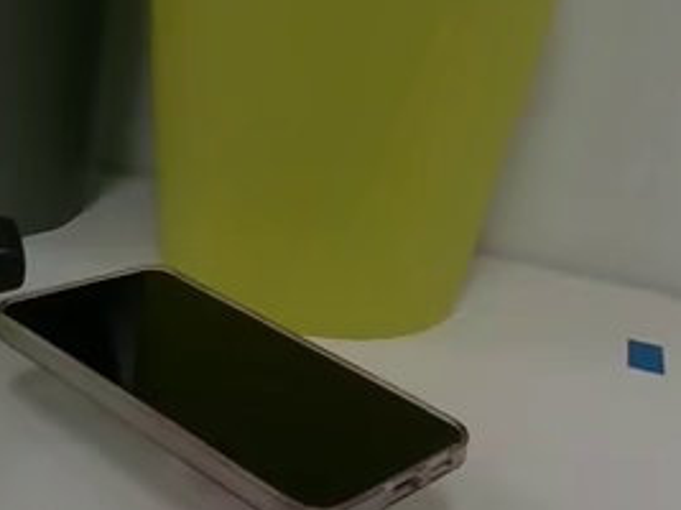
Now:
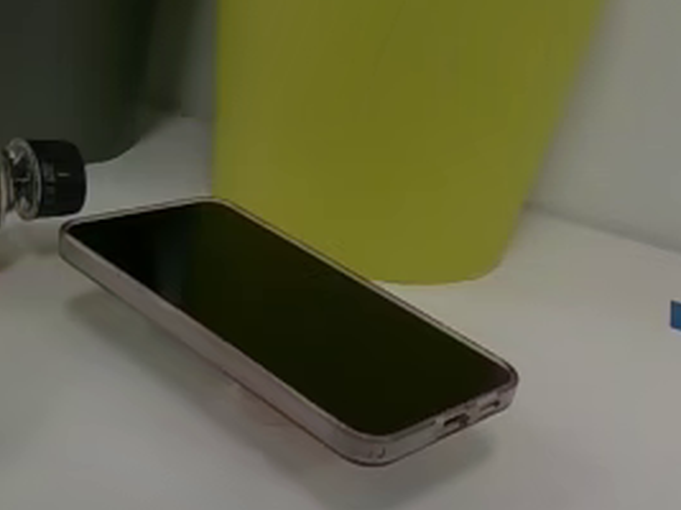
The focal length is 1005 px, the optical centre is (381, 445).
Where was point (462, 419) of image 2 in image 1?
[413, 482]
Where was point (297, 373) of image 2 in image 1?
[240, 446]
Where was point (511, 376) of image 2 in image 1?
[461, 434]
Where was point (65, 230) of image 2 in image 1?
[0, 309]
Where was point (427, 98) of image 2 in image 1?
[366, 154]
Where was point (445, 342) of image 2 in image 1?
[393, 403]
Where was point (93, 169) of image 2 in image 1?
[35, 241]
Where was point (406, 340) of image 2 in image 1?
[353, 403]
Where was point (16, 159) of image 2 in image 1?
out of view
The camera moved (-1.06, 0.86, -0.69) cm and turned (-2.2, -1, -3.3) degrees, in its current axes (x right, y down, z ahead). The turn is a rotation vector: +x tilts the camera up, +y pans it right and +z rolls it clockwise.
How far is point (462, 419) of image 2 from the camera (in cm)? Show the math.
Same point in image 1: (413, 482)
Lens distortion: small
Without the rotation = (413, 482) rotated by (2.2, 1, 3.3) degrees = (429, 446)
Parallax in x = 429 - 462 = -33 px
Pixels from centre = 429 - 381 = 48 px
Depth = (focal length * move right - pixels from centre * move ahead) / parallax = (1005 * (-1.06) - 48 * (-0.69)) / (-33) = (-1065.3 - (-33.12)) / (-33) = -1032.18 / (-33) = 31.3 cm
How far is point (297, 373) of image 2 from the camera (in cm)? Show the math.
Same point in image 1: (240, 446)
Lens distortion: small
Without the rotation = (240, 446) rotated by (2.2, 1, 3.3) degrees = (259, 400)
Parallax in x = 259 - 297 = -38 px
Pixels from centre = 259 - 381 = -122 px
Depth = (focal length * move right - pixels from centre * move ahead) / parallax = (1005 * (-1.06) - (-122) * (-0.69)) / (-38) = (-1065.3 - 84.18) / (-38) = -1149.48 / (-38) = 30.2 cm
